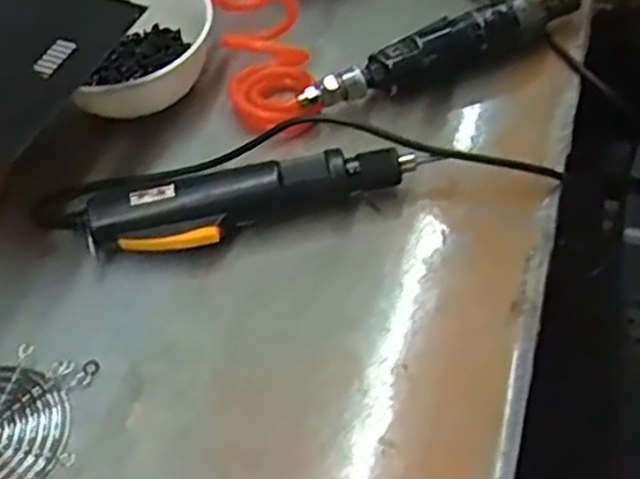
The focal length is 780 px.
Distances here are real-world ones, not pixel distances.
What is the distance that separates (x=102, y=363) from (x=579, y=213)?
2.433 feet

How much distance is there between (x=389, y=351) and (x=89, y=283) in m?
0.21

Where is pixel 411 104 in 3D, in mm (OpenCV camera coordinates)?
(72, -106, 609)

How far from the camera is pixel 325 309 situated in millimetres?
502

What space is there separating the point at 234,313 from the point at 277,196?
0.270 feet

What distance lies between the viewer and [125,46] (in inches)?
25.75

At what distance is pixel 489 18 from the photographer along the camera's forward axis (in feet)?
1.98

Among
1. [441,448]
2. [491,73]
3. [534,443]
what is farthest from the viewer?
[534,443]

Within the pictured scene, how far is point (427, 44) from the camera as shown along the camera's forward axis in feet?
1.96

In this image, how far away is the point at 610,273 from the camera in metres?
1.11

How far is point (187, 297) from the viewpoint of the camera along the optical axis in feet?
1.70

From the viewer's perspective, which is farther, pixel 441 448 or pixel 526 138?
pixel 526 138

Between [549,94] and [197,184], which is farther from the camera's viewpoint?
[549,94]

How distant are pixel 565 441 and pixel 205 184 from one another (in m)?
0.97

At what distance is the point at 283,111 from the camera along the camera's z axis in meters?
0.59

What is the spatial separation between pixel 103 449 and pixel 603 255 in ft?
2.71

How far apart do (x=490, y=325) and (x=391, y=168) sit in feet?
0.42

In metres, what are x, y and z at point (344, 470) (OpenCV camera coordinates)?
(0.014, 0.129, 0.434)

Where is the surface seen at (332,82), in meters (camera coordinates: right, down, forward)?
(0.010, -0.120, 0.596)

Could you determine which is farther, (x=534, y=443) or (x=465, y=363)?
(x=534, y=443)

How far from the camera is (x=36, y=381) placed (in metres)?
0.48

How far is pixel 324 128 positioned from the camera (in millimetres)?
582

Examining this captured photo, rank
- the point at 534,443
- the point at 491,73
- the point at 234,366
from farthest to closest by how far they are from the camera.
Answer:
the point at 534,443, the point at 491,73, the point at 234,366
